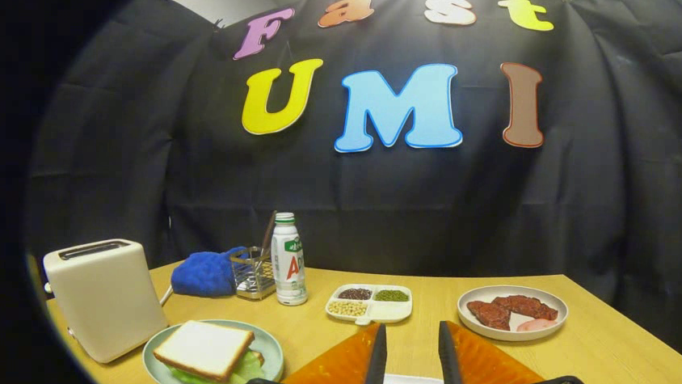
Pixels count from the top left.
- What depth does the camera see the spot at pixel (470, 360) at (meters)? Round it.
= 0.08
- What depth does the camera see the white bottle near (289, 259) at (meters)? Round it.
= 0.48
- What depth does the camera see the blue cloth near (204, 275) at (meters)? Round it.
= 0.50
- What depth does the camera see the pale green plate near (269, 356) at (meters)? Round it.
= 0.28
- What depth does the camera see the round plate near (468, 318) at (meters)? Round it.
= 0.31
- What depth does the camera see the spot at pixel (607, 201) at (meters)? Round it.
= 0.44
